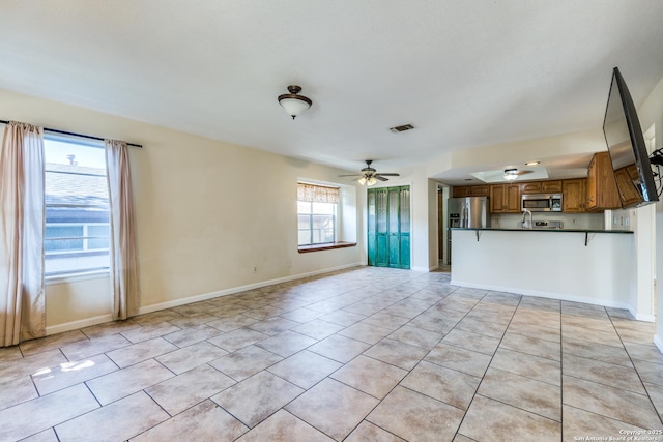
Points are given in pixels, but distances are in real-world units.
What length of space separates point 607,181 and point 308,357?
4.93 m

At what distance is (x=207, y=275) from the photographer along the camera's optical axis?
15.3ft

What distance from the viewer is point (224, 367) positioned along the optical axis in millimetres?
2475

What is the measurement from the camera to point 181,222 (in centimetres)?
435

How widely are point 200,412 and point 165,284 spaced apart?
109 inches

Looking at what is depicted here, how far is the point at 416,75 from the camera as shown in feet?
8.64

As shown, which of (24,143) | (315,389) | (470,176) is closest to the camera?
(315,389)

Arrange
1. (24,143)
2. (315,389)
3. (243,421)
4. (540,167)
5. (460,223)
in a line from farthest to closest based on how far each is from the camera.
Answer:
(460,223) > (540,167) > (24,143) > (315,389) > (243,421)

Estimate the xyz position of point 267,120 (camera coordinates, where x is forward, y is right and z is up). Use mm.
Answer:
(3838, -851, 1342)

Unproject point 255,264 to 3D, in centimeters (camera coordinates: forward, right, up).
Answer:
(540, -143, -82)

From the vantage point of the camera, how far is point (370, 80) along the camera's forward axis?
2.74 m

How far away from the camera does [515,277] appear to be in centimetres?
496

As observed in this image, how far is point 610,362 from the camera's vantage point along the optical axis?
2.53 meters

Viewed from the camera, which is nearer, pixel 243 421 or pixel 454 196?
pixel 243 421

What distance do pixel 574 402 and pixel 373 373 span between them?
4.55 ft

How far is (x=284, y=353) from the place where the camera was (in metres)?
2.74

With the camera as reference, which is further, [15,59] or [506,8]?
[15,59]

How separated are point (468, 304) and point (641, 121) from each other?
117 inches

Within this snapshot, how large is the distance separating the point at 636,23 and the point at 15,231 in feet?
18.4

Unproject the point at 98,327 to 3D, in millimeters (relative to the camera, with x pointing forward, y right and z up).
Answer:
(3455, -2797, -1283)

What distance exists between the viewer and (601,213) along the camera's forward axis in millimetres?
6711

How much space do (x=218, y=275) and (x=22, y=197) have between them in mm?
2537

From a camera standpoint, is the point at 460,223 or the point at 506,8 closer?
the point at 506,8
